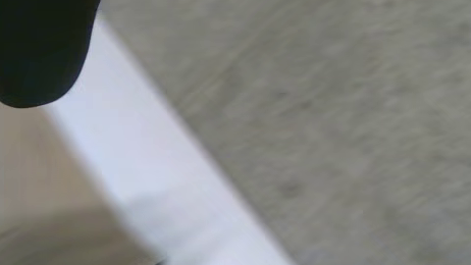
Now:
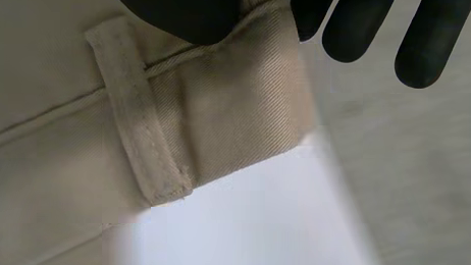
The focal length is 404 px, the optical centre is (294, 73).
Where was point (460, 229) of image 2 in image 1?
out of view
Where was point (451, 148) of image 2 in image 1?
[398, 203]
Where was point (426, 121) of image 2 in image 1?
[365, 182]
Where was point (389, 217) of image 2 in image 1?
out of view
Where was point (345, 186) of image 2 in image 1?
out of view
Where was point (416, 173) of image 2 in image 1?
[373, 242]
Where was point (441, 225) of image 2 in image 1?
out of view
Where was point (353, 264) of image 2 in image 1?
out of view
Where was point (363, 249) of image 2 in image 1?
out of view
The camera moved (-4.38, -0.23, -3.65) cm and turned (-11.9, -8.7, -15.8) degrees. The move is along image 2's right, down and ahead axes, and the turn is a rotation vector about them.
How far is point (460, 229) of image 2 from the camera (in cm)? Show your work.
Same point in image 1: out of view, so can't triangulate
Depth: about 59.3 cm
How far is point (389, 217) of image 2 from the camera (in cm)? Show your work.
Same point in image 1: out of view, so can't triangulate
Depth: about 63.5 cm
